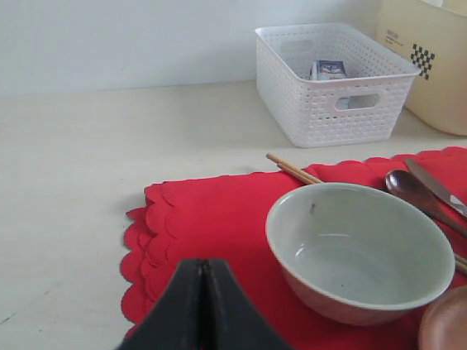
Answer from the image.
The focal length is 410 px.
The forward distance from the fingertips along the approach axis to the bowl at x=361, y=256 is 8.0 inches.
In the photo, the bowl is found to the right of the gripper.
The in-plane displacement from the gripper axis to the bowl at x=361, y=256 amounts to 5.3 inches right and 4.3 inches down.
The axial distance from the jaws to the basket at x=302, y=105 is 14.4 inches.
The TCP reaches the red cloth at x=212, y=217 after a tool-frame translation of 0.4 inches right, 3.9 inches down and 9.9 inches forward.
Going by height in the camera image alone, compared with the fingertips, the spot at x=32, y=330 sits lower.
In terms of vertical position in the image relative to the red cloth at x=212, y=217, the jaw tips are further down.
